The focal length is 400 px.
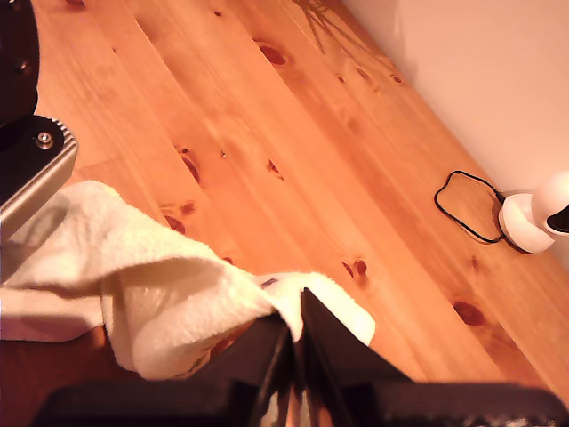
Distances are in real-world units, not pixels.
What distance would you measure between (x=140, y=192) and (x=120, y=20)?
24.2cm

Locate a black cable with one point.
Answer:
(463, 222)

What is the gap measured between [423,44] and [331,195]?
0.318 meters

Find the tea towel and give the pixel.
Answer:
[161,285]

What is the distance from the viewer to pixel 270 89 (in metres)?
0.533

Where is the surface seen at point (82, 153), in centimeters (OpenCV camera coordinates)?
(-19.5, -5.7, 38.3)

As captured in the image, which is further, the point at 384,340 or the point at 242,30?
the point at 242,30

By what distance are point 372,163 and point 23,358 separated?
42.5cm

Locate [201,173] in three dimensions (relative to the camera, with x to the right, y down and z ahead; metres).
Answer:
(-0.093, -0.043, 0.425)

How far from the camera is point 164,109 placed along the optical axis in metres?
0.448

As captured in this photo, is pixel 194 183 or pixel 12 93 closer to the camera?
pixel 12 93

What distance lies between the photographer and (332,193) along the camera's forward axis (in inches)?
19.06

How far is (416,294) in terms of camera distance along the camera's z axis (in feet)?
1.495

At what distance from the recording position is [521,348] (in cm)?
47.6

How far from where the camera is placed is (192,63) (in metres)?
0.501

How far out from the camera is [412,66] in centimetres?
65.2

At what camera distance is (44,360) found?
291mm

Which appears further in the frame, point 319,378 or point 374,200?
point 374,200

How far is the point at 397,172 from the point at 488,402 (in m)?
0.517
